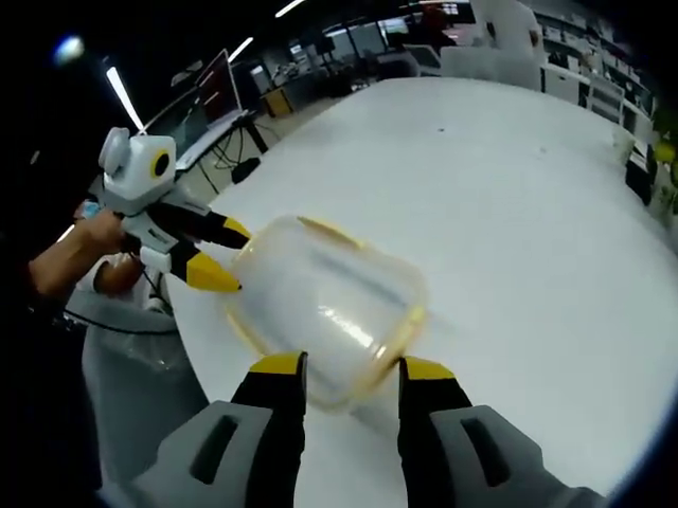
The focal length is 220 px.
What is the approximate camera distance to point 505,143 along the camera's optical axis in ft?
0.942

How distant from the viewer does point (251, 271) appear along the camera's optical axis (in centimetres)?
21.7

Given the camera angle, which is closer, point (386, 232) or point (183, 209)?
point (183, 209)

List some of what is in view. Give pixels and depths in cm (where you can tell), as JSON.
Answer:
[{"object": "table", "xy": [509, 191], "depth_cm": 23.0}, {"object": "chair", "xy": [139, 370]}]

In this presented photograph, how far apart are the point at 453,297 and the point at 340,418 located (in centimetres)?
14.7

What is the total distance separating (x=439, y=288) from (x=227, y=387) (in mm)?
258

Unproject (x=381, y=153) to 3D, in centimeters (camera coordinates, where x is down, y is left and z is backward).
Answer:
(-18.4, -6.1, -36.8)

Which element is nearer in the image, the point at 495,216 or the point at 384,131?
the point at 495,216

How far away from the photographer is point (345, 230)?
281mm

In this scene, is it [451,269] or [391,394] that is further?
[451,269]

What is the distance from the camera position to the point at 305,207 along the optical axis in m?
0.341

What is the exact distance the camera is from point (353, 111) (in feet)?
1.933

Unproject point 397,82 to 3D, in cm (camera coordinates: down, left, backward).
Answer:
(-76.3, -21.7, -74.2)

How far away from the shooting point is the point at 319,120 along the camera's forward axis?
2.102 ft

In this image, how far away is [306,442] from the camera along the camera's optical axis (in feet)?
0.482

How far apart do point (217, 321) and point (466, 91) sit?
0.860 meters

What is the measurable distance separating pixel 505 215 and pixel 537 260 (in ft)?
0.226

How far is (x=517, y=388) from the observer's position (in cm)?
11.7
